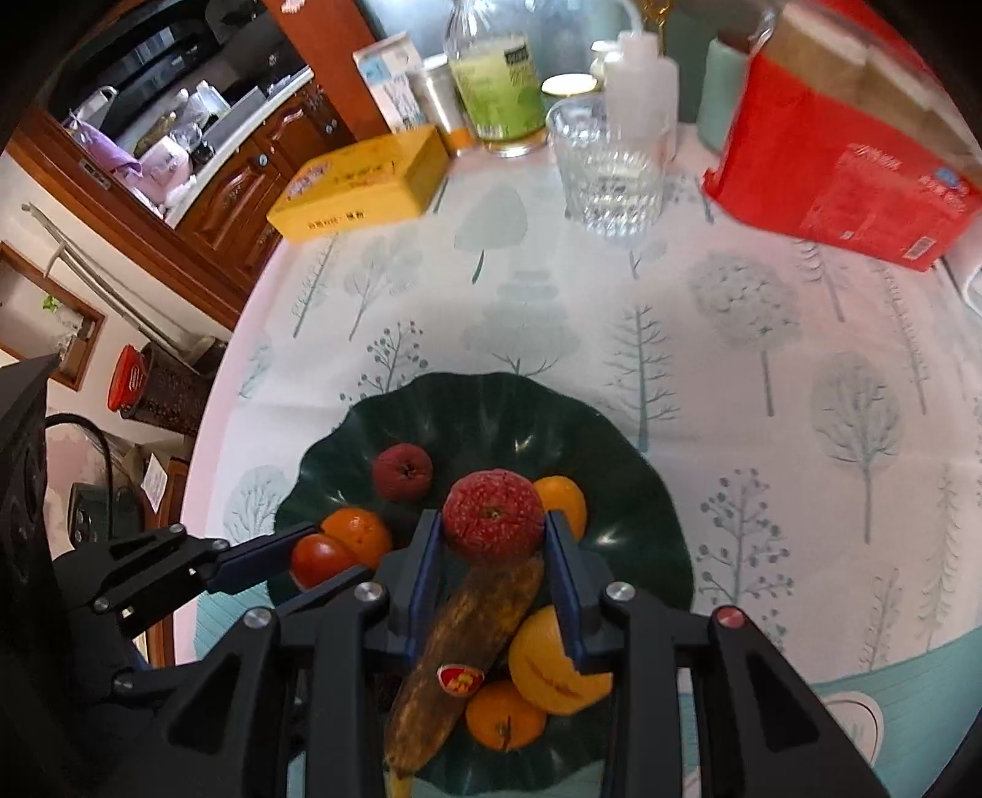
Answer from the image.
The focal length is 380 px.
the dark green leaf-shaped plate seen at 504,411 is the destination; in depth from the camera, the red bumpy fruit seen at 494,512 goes farther
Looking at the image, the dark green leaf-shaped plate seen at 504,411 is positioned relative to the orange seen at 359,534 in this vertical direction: up.
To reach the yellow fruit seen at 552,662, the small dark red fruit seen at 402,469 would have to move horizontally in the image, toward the right.
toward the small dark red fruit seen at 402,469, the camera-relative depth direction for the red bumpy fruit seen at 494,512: farther
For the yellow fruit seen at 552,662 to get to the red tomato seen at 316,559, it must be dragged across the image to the left.
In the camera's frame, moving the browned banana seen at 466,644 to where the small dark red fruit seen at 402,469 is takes 3.5 cm to the left, 7.2 cm up and 4.8 cm forward.
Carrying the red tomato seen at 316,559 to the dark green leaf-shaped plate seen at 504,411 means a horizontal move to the right in the frame.
